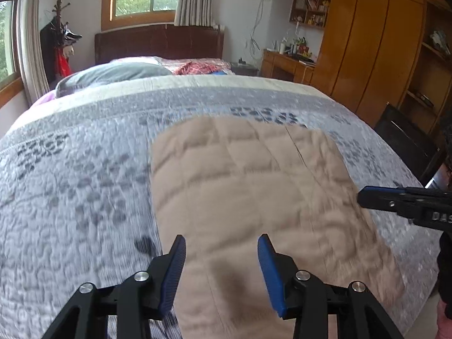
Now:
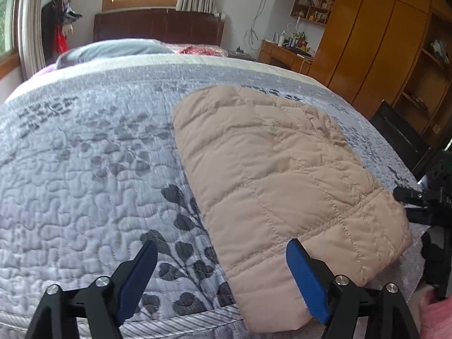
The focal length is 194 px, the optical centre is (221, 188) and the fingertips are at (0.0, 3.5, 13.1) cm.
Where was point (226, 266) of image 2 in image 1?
[181, 328]
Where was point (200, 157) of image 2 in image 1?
[165, 211]
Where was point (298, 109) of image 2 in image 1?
[285, 138]
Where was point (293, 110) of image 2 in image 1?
[277, 141]
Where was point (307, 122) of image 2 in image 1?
[294, 154]
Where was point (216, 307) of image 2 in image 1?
out of view
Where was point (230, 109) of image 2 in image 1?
[199, 151]
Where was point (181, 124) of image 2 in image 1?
[154, 168]
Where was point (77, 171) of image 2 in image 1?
[64, 219]
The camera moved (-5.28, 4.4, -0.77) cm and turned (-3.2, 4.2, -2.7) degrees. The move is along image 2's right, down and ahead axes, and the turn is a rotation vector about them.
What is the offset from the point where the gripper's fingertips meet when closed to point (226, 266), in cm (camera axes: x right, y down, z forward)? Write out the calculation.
In image 1: (181, 328)
Lens distortion: too large to triangulate
Depth by eye ≈ 14.0 cm
Right of the camera ≈ 0.4 cm
Down from the camera ≈ 6.0 cm
Offset = (right, down, depth) - fingertips = (0.4, 6.0, 14.0) - (0.0, 3.5, 13.1) = (0.4, 2.5, 0.9) cm
If I closed now, would that point be between the fingertips? no
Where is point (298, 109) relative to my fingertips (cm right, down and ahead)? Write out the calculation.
In image 1: (285, 138)
Lens distortion: too large to triangulate
Depth by eye ≈ 25.4 cm
Right of the camera ≈ 11.5 cm
Down from the camera ≈ -11.6 cm
Offset = (right, down, depth) - fingertips = (11.5, -11.6, 25.4) - (0.0, 3.5, 13.1) = (11.5, -15.1, 12.3) cm
If I closed now, would that point be between the fingertips? no
